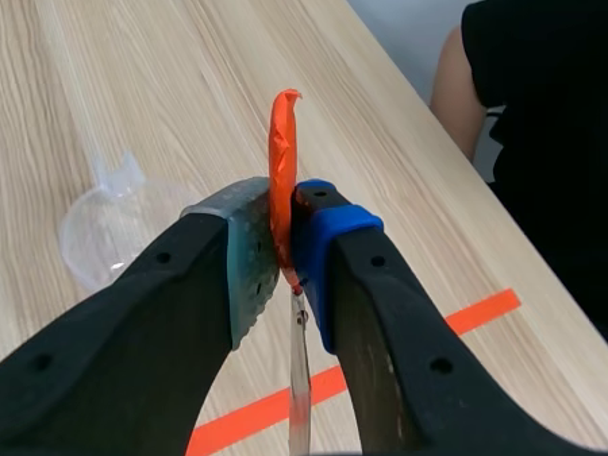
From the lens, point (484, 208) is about 56.6cm away.
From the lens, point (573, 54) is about 57.3cm away.
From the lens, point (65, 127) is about 48.9cm away.
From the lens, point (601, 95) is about 56.3cm away.
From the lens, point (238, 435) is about 38.5cm away.
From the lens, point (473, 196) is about 57.3cm away.
